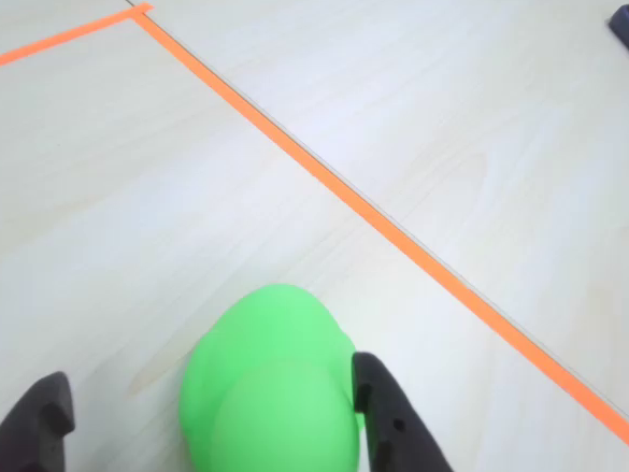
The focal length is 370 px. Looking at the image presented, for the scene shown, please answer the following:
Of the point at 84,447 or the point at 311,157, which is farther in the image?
the point at 311,157

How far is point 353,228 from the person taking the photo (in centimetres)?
18.8

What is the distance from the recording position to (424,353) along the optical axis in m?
0.160

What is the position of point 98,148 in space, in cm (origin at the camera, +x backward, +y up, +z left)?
(-17.3, 4.2, 10.3)

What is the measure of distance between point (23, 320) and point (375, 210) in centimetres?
16.3

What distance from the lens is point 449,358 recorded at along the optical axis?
16.2 centimetres

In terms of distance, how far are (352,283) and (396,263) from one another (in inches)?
1.07

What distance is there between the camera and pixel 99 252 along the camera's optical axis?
150 mm

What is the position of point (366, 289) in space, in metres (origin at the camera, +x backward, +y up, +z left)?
(-0.172, -0.025, -0.023)

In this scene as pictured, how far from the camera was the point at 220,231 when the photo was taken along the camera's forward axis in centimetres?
16.7

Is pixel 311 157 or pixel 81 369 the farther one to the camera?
pixel 311 157

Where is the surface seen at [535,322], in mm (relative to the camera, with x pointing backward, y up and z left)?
(-183, -40, -103)

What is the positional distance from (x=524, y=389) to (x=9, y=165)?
24.5 centimetres

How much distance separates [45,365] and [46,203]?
0.069 metres

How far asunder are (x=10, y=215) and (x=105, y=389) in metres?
0.086

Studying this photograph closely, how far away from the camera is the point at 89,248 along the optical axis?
15.0cm

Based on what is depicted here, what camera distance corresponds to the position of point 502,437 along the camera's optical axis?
148 mm

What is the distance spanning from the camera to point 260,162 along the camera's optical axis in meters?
0.193

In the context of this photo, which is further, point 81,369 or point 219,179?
point 219,179

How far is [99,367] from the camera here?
0.130 m

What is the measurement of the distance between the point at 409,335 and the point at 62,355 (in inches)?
5.44
